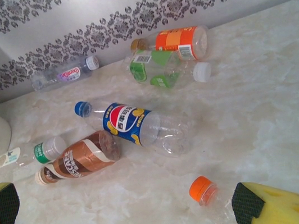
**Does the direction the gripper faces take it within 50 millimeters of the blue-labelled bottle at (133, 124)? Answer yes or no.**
no

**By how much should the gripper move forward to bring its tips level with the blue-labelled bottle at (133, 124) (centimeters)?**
22.0

